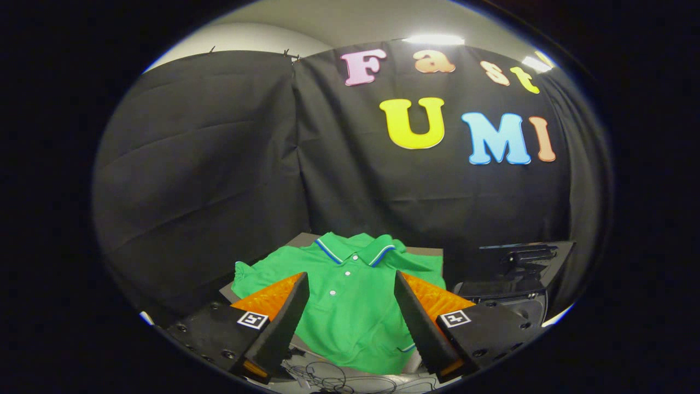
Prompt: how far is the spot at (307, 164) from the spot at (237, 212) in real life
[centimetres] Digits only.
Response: 43.0

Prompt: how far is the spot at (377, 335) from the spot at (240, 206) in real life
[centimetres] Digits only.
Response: 72.1

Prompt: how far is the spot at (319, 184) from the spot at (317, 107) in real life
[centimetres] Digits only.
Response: 45.7

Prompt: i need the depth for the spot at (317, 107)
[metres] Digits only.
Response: 0.759

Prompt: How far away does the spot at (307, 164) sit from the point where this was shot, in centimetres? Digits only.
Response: 85.5

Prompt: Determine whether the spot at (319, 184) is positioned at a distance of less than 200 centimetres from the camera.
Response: yes

